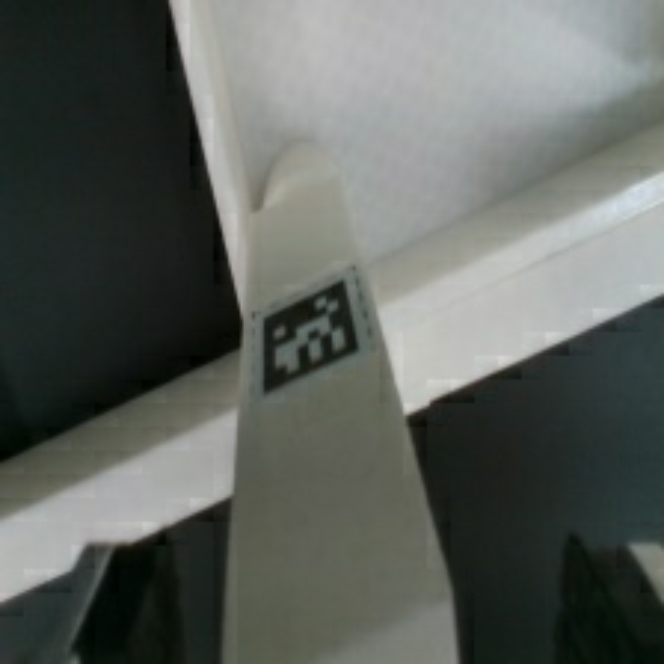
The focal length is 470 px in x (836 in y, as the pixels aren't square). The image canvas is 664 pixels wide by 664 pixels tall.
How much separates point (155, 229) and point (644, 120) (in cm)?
19.5

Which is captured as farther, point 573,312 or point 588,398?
point 588,398

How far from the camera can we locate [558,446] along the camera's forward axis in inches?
8.78

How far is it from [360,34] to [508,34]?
5.5 centimetres

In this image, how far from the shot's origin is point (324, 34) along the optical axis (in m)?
0.170

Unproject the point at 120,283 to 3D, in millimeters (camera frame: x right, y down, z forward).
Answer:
(-87, -10, 189)

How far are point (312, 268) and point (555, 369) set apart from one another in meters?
0.138

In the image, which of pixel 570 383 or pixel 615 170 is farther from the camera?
pixel 570 383

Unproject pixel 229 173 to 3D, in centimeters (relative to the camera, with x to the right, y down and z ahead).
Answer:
(-3.5, -2.9, 15.5)

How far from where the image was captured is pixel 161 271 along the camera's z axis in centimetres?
18.9

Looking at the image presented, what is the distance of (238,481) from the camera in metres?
0.087

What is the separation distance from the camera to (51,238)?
0.600ft

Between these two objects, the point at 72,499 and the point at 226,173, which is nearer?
the point at 226,173

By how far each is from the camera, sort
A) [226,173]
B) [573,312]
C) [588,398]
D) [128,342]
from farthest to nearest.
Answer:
1. [588,398]
2. [128,342]
3. [573,312]
4. [226,173]

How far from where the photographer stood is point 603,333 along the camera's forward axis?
0.689 feet

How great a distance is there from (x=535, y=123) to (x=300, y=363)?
12.6 centimetres

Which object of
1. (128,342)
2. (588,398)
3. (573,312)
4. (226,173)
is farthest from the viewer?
(588,398)

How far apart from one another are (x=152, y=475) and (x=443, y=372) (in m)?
0.113

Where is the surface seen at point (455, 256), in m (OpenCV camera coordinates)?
(0.044, -0.015, 0.175)

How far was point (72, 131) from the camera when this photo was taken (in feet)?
0.571

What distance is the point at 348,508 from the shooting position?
78mm

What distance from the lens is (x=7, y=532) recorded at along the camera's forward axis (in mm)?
181

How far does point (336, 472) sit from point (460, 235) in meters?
0.115
